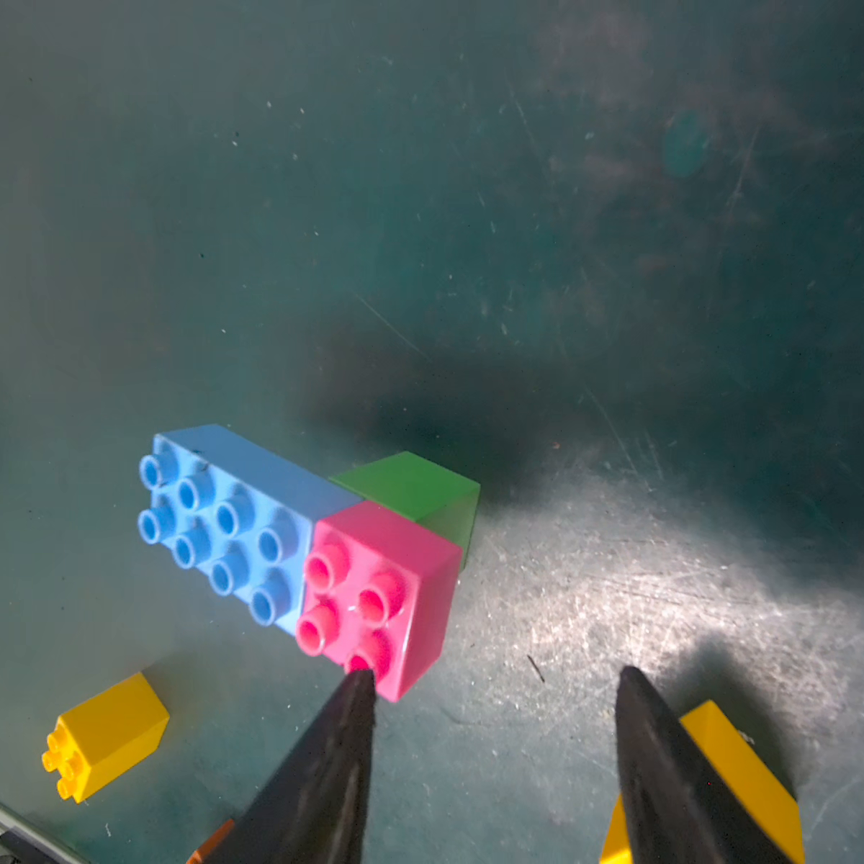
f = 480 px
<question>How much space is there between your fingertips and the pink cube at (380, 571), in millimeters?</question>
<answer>roughly 34 mm</answer>
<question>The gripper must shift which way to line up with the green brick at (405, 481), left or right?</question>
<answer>left</answer>
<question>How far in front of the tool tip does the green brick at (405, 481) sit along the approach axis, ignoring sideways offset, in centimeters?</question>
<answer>roughly 6.5 cm</answer>
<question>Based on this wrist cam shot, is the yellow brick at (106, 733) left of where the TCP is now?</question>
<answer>yes</answer>
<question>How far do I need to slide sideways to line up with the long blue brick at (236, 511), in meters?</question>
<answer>left 0.063 m</answer>
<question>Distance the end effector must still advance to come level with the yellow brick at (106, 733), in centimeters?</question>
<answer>roughly 9.6 cm</answer>
